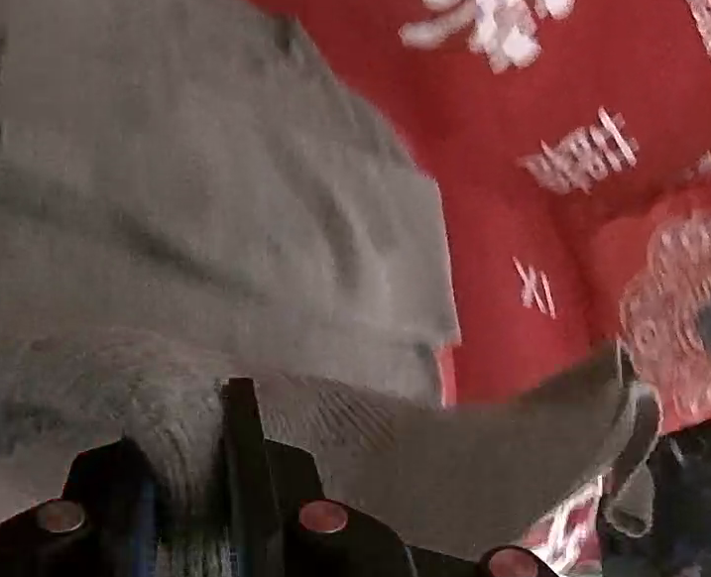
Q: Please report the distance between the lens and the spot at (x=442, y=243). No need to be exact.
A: approx. 482 mm
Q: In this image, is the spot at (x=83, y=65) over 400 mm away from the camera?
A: nope
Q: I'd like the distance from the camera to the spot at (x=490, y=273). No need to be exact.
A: approx. 626 mm
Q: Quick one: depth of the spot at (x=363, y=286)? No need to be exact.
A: approx. 375 mm
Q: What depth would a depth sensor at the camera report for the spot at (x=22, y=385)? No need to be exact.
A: approx. 107 mm
